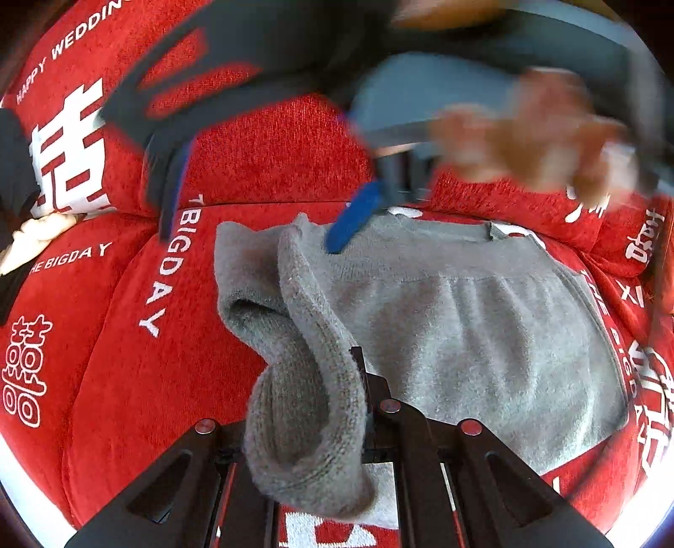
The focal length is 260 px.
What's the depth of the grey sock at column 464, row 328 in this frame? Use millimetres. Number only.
193

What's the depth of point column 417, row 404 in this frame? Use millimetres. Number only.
156

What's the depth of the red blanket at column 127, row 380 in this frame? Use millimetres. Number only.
173

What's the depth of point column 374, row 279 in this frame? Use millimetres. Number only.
233

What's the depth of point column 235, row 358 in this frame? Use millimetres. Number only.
193

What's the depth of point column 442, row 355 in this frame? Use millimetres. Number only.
178

